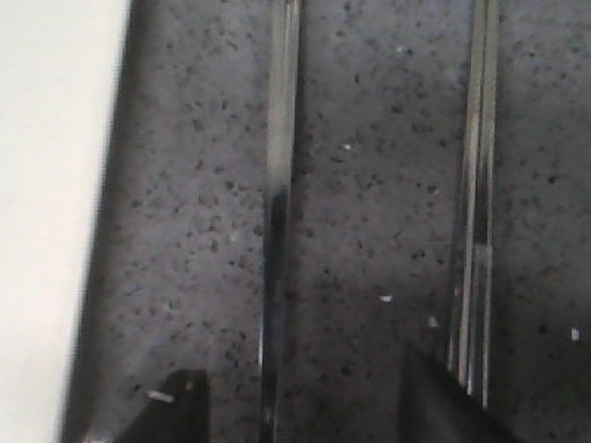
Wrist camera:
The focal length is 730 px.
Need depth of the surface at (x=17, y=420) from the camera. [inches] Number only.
7

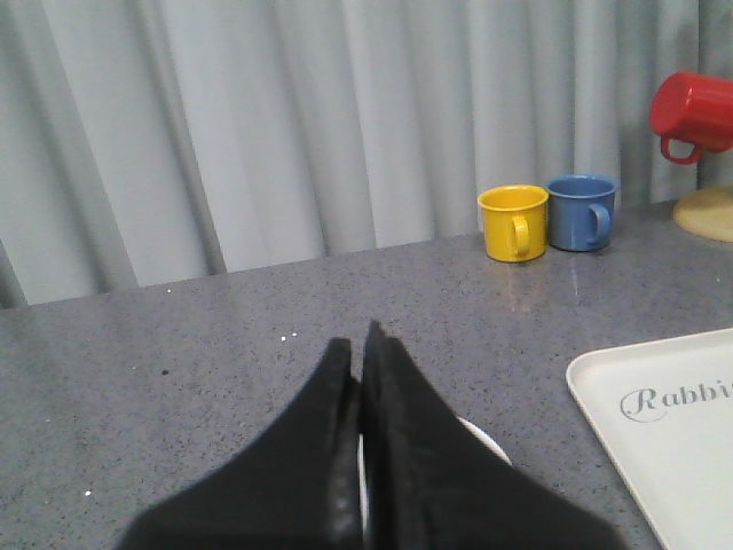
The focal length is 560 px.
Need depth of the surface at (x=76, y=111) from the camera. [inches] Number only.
26

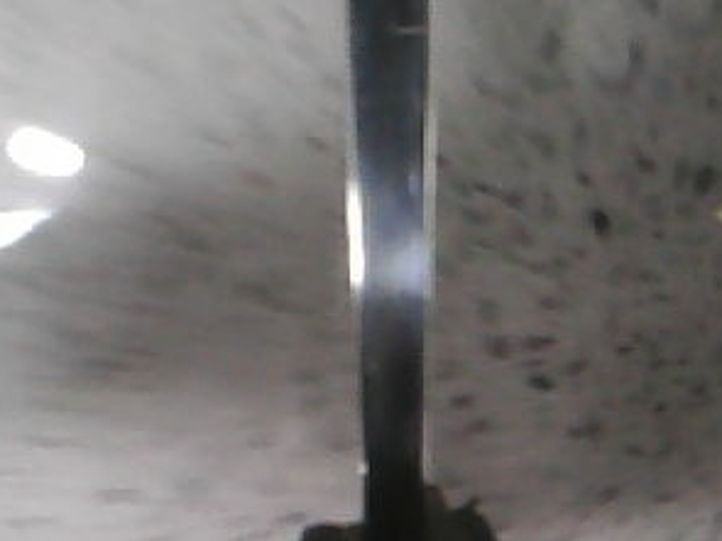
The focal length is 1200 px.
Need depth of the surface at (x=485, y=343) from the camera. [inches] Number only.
6

